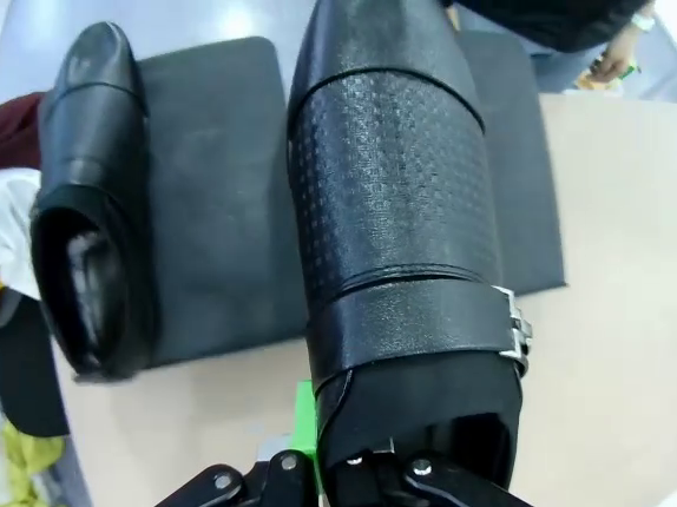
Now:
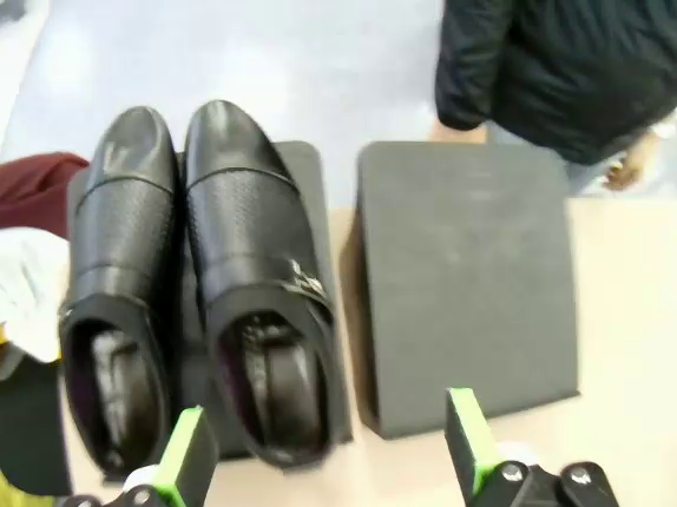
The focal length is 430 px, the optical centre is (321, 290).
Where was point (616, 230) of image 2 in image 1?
[599, 129]
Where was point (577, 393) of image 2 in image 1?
[564, 284]
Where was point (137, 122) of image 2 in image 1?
[97, 34]
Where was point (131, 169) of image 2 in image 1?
[93, 76]
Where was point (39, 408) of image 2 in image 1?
[40, 349]
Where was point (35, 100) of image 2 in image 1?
[16, 54]
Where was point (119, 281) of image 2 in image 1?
[83, 172]
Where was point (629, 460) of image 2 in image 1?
[622, 362]
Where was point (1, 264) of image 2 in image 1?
out of view
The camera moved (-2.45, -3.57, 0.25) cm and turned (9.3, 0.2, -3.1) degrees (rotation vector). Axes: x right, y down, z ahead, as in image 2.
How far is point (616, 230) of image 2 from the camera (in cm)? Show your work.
Same point in image 1: (599, 129)
Lens distortion: too large to triangulate
Depth: about 50.0 cm
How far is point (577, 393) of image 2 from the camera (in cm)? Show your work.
Same point in image 1: (564, 284)
Lens distortion: too large to triangulate
Depth: about 36.4 cm
